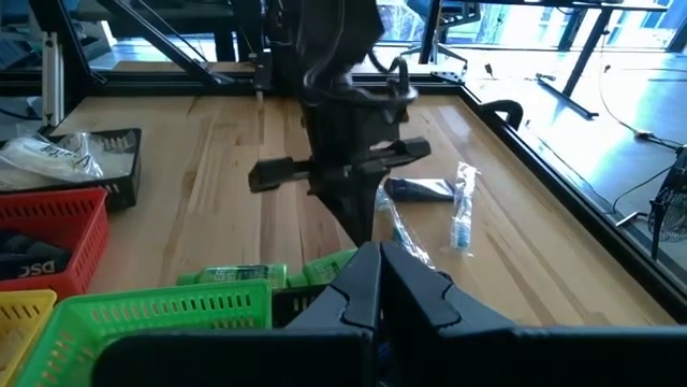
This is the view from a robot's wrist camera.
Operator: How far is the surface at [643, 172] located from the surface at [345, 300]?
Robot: 276 cm
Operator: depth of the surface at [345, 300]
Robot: 7 cm
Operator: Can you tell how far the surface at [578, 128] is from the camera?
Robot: 256 cm
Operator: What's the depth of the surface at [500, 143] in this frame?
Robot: 59 cm
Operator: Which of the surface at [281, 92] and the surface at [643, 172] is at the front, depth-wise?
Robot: the surface at [281, 92]
